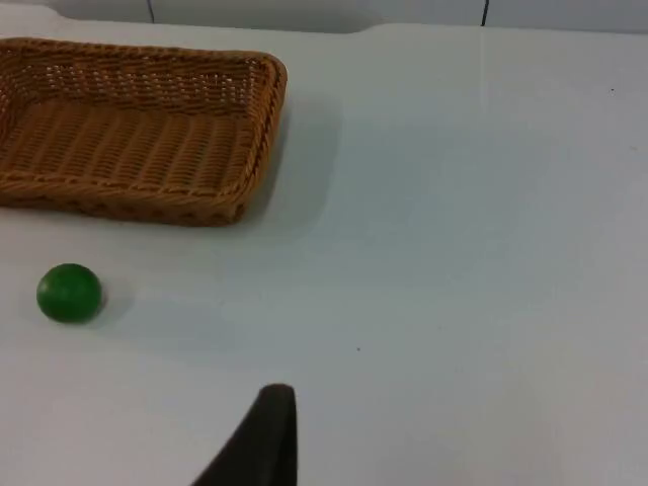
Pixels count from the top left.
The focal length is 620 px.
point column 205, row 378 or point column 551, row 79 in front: point column 205, row 378
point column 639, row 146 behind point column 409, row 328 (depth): 12.9 cm
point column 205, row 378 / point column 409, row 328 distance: 15.3 cm
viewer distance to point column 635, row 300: 47.1 cm
